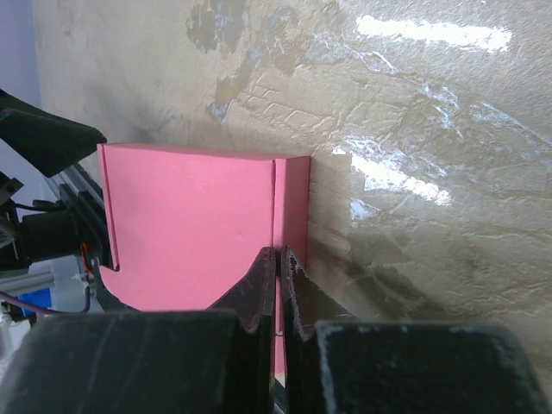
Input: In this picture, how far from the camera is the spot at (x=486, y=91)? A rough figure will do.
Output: 10 cm
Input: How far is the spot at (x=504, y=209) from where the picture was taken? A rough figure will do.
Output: 10 cm
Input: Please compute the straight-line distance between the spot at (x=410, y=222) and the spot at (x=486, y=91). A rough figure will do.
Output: 5 cm
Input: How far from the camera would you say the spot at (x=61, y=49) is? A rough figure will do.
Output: 44 cm
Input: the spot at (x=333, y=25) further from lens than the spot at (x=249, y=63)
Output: no
